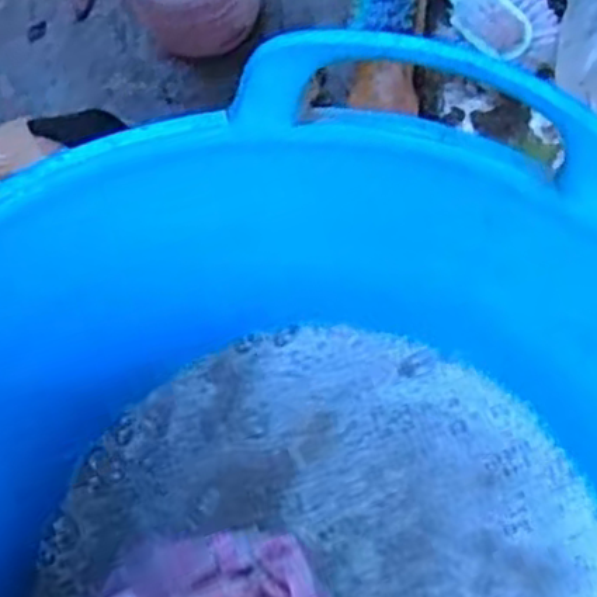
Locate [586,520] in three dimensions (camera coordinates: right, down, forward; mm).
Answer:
(139, 107, 459)

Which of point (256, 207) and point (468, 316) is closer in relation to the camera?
point (256, 207)

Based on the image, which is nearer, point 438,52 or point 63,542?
point 438,52

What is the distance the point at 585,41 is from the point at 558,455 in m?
0.211

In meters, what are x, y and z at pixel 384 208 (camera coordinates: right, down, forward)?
(0.036, -0.038, 0.401)

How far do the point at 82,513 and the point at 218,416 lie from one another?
0.273 feet

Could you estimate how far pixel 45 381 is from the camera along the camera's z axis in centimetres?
44.8

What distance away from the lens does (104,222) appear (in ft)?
1.252

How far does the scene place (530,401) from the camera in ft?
1.535

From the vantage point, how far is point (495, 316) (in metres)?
0.443

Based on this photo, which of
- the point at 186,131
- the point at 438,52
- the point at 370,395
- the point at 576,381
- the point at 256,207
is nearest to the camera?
the point at 438,52

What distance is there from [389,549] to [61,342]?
0.608 ft

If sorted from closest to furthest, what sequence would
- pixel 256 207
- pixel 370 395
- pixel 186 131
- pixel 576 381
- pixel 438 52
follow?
pixel 438 52 → pixel 186 131 → pixel 256 207 → pixel 576 381 → pixel 370 395

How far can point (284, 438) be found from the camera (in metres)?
0.481

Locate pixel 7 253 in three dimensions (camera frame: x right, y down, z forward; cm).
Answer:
(-10.8, -1.7, 37.2)

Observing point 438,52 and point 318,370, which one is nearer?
point 438,52

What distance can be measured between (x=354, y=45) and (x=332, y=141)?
5.7cm

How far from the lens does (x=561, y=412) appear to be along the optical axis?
18.01 inches

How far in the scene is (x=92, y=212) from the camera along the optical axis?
37.3cm

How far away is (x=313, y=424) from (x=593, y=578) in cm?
15.2

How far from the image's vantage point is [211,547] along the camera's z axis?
1.408 feet

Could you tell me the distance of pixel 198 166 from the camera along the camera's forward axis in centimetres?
36.6

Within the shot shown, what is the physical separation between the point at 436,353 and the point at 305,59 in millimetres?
214
